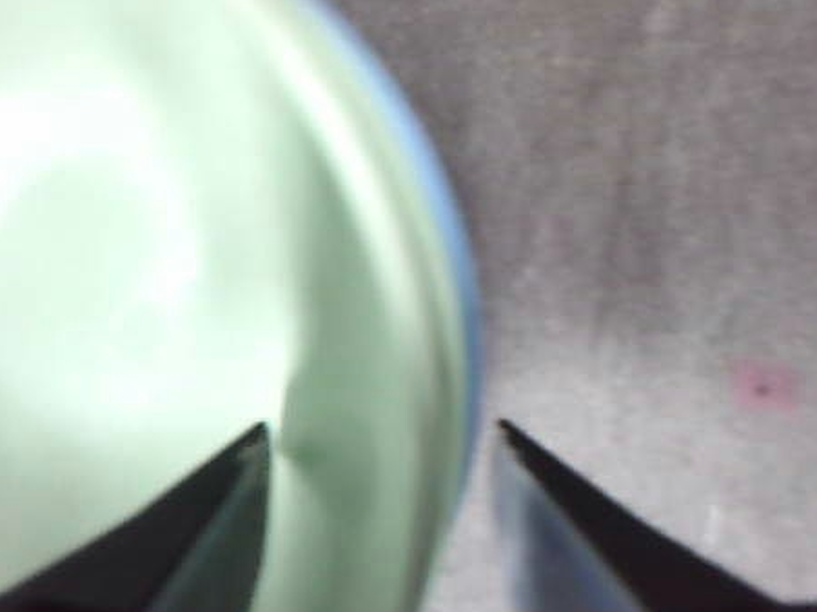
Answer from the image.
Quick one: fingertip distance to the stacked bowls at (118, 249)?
About 7.4 cm
